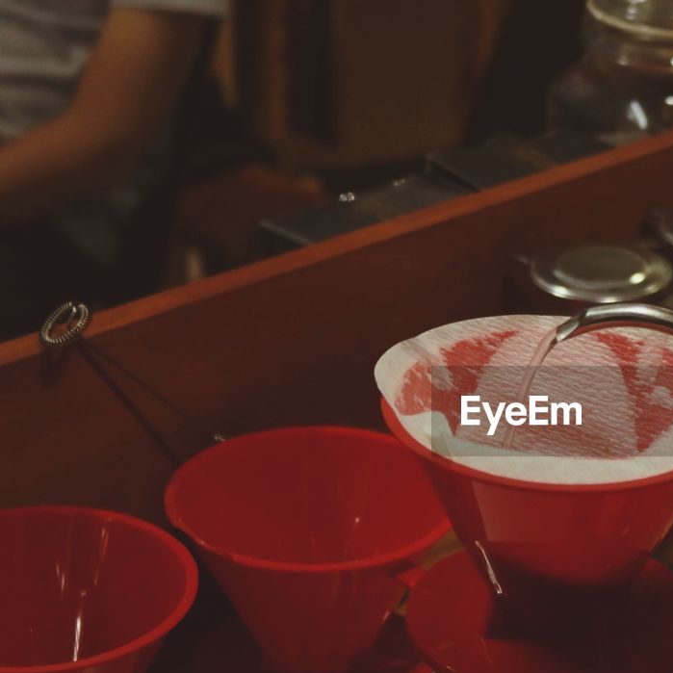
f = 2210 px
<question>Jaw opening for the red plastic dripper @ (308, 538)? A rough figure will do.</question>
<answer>Somewhere near 4 inches.</answer>
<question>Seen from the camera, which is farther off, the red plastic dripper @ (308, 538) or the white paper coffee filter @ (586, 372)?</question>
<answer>The red plastic dripper, I'd say.</answer>
